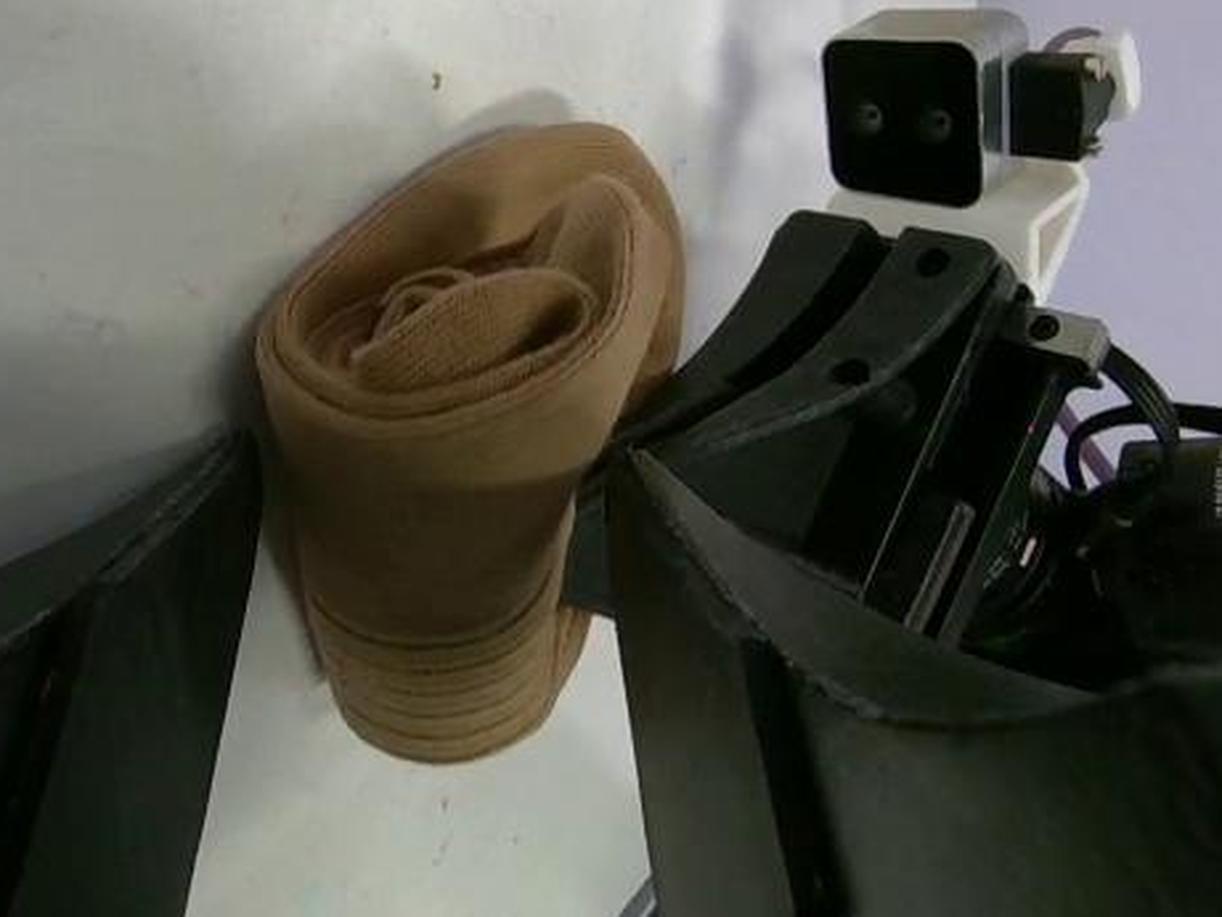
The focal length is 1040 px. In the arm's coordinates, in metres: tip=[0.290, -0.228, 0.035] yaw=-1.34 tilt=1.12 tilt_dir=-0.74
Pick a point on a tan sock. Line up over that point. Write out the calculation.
Tan sock: at (454, 361)
Where the gripper would land: (288, 427)
Offset right in the picture ≈ -0.004 m
Offset up in the picture ≈ 0.018 m
Picture right, in the arm's axes = (cos(yaw), sin(yaw)) = (cos(-1.34), sin(-1.34)) = (0.229, -0.973)
Picture up, in the arm's axes = (-sin(yaw), cos(yaw)) = (0.973, 0.229)
Move = offset right * picture right + offset up * picture up = -0.004 * (0.229, -0.973) + 0.018 * (0.973, 0.229) = (0.017, 0.008) m
Goal = tip + move = (0.290, -0.228) + (0.017, 0.008) = (0.307, -0.220) m
Length of the move = sqrt(0.017^2 + 0.008^2) = 0.019 m
Lined up before the move (within 0.02 m)? 0.019 < 0.02, so yes
